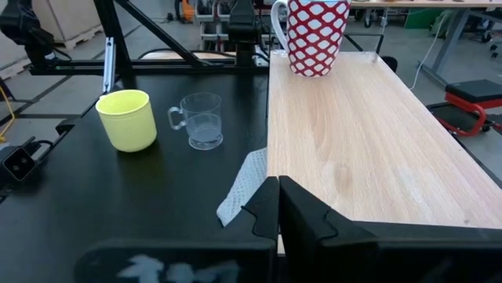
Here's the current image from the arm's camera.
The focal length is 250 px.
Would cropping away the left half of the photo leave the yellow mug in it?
No
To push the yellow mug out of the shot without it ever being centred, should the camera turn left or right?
Right
